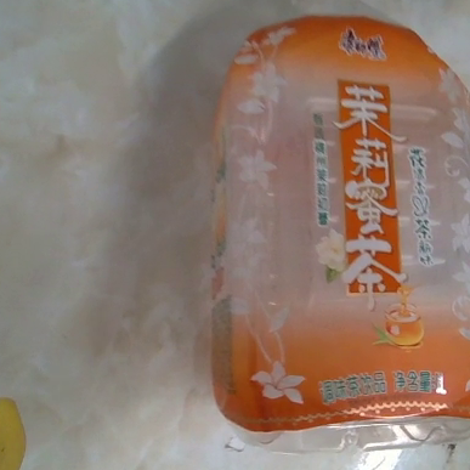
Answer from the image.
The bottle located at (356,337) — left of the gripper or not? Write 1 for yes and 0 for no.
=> 0
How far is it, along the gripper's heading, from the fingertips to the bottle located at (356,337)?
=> approximately 1.9in
